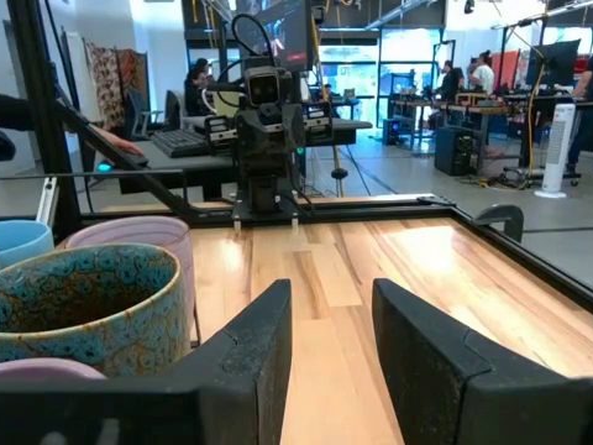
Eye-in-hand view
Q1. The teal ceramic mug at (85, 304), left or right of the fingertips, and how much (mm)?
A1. Left by 142 mm.

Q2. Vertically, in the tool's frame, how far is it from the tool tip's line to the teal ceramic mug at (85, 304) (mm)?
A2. Down by 76 mm.

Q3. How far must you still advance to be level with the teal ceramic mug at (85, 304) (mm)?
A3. About 119 mm.

